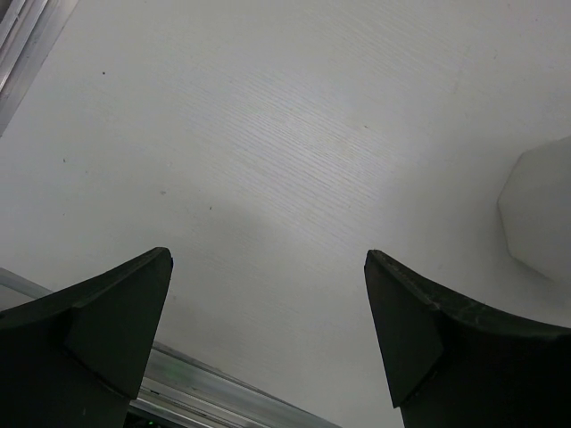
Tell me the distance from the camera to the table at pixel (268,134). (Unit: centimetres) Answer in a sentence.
The depth is 35.4 cm.
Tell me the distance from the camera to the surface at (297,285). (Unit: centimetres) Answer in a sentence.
The depth is 36.2 cm.
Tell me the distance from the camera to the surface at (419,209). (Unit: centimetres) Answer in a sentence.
The depth is 37.5 cm.
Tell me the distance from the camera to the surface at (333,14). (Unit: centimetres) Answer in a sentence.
The depth is 35.8 cm.
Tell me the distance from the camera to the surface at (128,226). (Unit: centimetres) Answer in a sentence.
The depth is 34.0 cm.
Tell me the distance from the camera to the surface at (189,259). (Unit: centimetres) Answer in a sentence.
The depth is 34.8 cm.
